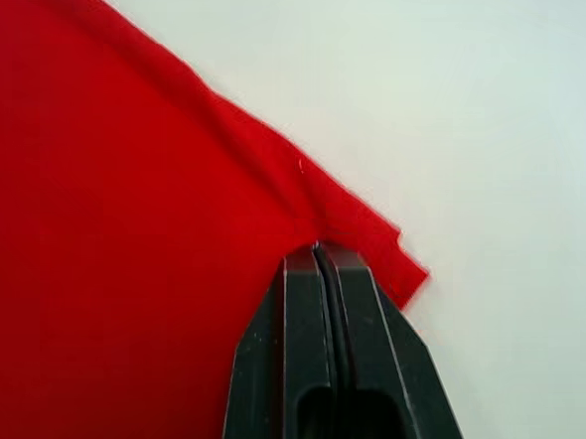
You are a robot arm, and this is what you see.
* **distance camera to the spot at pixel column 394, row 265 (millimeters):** 99
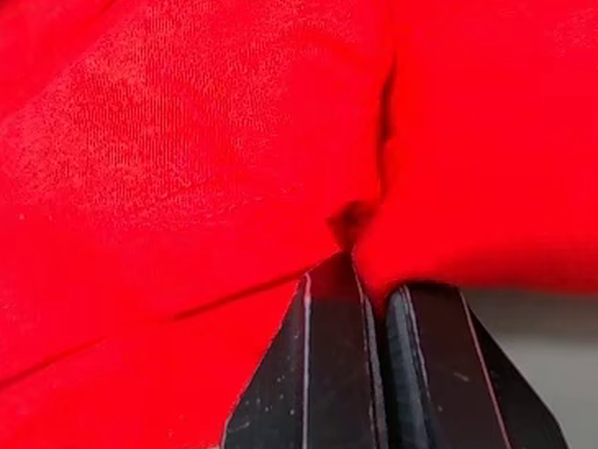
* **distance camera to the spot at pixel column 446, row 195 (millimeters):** 81
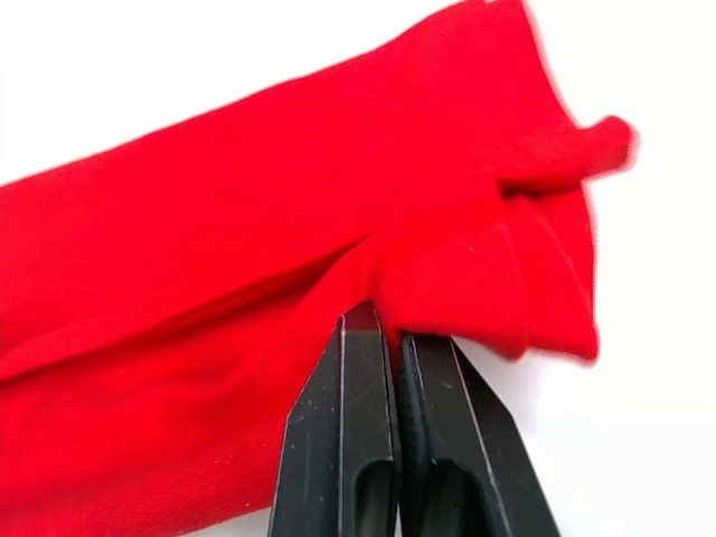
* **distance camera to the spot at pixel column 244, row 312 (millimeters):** 127
